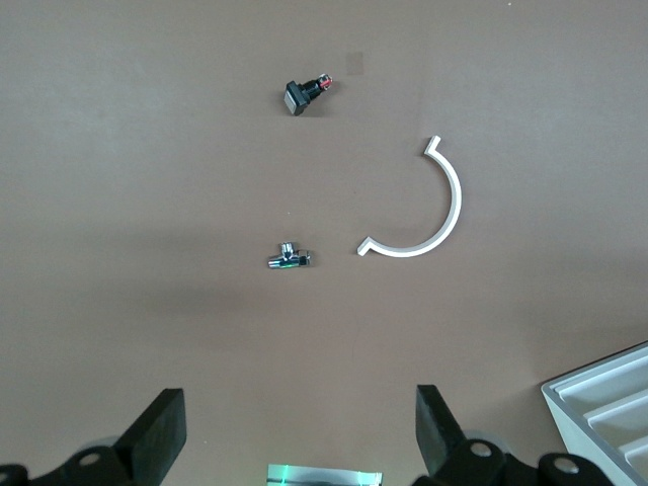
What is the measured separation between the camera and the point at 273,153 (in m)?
0.556

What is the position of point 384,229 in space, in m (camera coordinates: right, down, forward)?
(0.083, -0.026, 0.574)

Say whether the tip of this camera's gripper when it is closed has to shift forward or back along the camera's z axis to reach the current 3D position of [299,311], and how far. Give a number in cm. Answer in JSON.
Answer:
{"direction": "forward", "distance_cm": 43.8}

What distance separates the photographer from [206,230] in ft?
1.905

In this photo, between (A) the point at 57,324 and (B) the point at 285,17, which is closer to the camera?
(B) the point at 285,17

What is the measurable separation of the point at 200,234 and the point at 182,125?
0.157m

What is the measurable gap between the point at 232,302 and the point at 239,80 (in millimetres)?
321

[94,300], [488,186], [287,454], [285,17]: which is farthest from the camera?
[287,454]

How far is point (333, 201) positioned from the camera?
22.35 inches

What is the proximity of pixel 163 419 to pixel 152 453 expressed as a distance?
1.0 cm

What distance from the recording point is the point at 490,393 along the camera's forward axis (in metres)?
0.621

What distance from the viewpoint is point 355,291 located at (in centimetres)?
59.4

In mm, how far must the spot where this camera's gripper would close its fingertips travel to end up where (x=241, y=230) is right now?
440

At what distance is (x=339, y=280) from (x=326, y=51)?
0.323 m

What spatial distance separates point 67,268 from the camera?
59.7 centimetres

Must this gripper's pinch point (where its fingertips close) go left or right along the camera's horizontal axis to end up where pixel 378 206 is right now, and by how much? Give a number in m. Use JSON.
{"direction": "right", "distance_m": 0.084}

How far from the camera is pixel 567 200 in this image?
56.0 cm

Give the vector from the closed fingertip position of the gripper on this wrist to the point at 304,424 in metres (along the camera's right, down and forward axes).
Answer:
(-0.027, 0.229, 0.477)

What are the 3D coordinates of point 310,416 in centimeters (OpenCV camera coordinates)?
(-2.7, 27.6, 63.8)

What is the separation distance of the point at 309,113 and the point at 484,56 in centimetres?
24.8

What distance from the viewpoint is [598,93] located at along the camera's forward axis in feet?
1.740

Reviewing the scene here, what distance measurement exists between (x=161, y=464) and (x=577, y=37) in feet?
2.136

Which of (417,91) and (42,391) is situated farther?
(42,391)

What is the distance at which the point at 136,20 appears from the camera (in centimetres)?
52.5

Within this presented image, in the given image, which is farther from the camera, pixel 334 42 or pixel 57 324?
pixel 57 324

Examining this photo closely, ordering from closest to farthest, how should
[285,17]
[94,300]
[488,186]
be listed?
[285,17] → [488,186] → [94,300]

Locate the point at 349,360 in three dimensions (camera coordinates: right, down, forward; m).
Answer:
(0.036, 0.178, 0.617)
